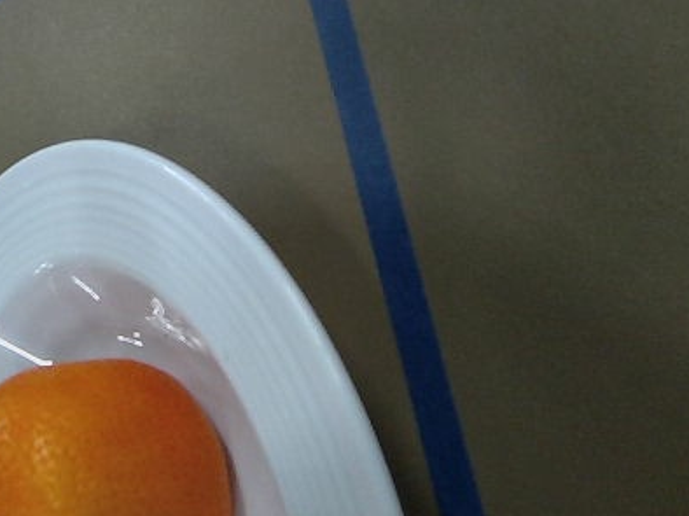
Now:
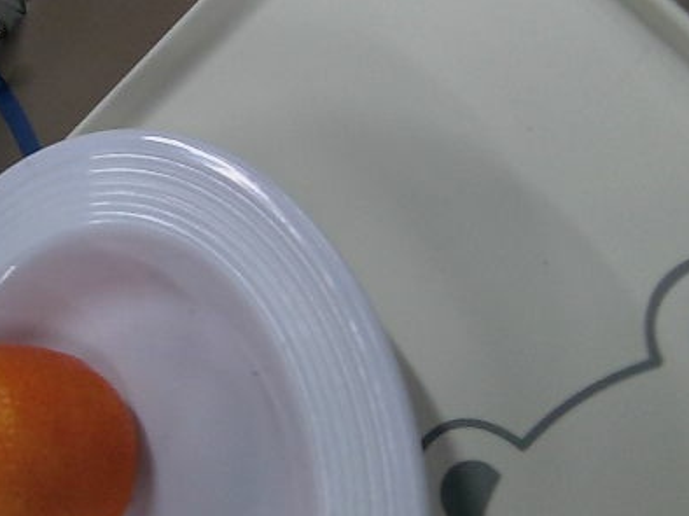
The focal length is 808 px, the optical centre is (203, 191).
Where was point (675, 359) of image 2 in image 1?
out of view
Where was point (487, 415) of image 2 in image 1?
out of view
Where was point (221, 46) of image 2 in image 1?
out of view
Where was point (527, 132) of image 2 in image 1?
out of view
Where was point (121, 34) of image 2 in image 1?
out of view
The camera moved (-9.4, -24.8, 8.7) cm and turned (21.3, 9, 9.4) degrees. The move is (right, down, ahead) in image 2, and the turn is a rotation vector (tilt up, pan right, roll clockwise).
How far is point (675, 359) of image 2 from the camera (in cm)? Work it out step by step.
Same point in image 1: out of view, so can't triangulate
Depth: about 17.7 cm
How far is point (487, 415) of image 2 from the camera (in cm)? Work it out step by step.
Same point in image 1: out of view, so can't triangulate
Depth: about 19.9 cm
